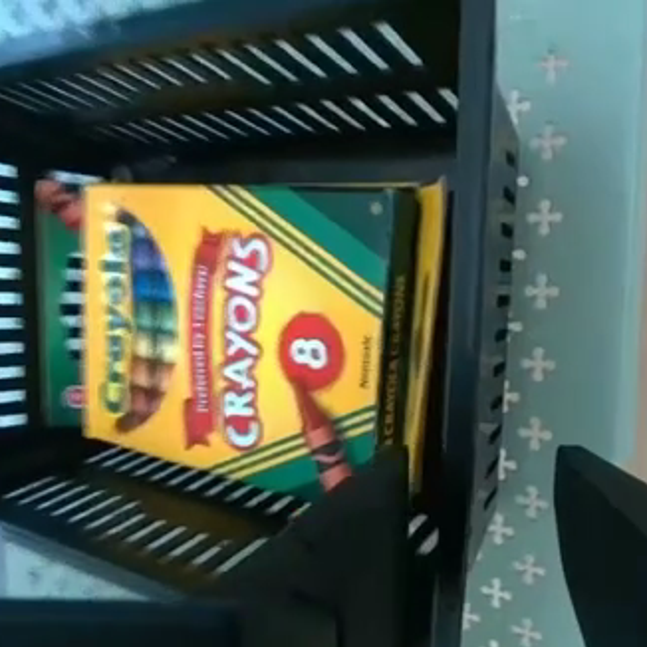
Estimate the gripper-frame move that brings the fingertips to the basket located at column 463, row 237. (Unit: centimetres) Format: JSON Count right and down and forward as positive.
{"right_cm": -0.4, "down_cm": -4.1, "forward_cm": -0.3}
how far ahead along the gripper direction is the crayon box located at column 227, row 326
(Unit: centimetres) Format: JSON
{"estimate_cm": 5.1}
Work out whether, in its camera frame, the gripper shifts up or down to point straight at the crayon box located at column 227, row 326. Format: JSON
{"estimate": "up"}
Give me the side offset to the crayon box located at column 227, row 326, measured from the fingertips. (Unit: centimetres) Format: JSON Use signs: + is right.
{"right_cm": -5.7}
